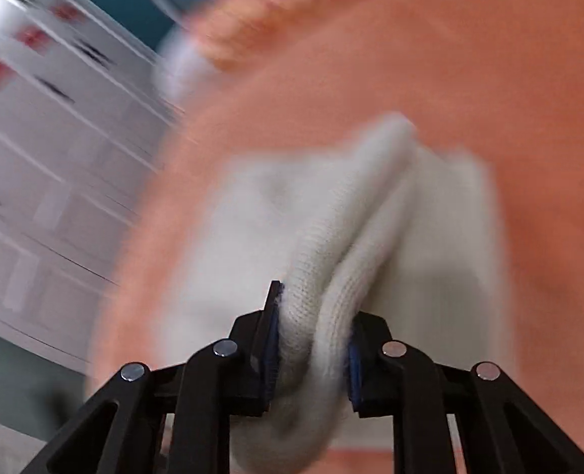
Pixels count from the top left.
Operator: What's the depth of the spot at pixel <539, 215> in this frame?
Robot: 16.0 cm.
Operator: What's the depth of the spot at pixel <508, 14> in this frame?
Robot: 23.9 cm.
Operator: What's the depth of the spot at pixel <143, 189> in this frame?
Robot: 156.3 cm.
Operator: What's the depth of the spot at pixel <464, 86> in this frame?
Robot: 25.2 cm.
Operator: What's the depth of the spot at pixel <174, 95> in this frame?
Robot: 107.9 cm.
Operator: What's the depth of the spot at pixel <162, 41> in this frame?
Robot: 173.8 cm.
